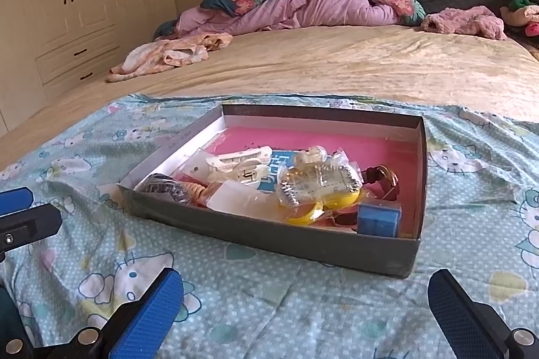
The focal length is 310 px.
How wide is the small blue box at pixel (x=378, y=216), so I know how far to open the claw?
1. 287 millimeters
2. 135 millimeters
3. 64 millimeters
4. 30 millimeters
4. 30 millimeters
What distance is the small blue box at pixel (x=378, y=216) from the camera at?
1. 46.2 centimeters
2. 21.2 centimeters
2. 21.2 centimeters
